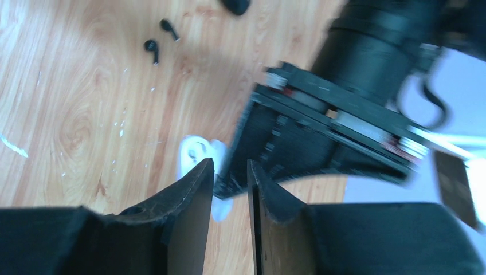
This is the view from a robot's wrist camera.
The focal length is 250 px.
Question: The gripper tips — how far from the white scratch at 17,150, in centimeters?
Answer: 26.3 cm.

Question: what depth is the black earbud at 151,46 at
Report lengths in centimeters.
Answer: 31.6 cm.

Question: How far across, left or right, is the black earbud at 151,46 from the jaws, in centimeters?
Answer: Left by 11.1 cm.

